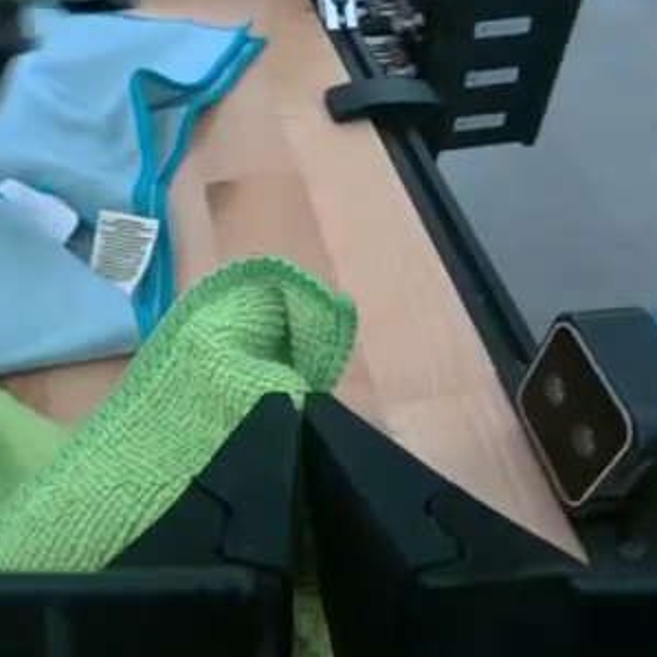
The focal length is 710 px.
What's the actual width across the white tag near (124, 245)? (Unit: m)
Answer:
0.023 m
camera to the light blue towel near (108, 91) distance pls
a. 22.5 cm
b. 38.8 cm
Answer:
b.
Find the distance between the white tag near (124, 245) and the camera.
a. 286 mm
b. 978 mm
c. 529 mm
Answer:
a.
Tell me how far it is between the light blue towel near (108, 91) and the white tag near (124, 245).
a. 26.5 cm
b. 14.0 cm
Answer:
b.
